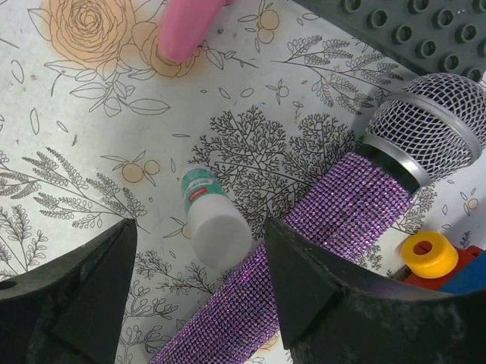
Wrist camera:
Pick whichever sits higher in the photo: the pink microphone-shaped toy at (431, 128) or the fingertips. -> the pink microphone-shaped toy at (431, 128)
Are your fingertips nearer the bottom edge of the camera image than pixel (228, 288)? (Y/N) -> N
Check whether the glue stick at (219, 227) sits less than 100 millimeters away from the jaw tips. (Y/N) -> Y
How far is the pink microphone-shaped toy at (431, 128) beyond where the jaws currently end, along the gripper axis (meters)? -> 0.030 meters
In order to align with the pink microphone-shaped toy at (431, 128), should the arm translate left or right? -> right
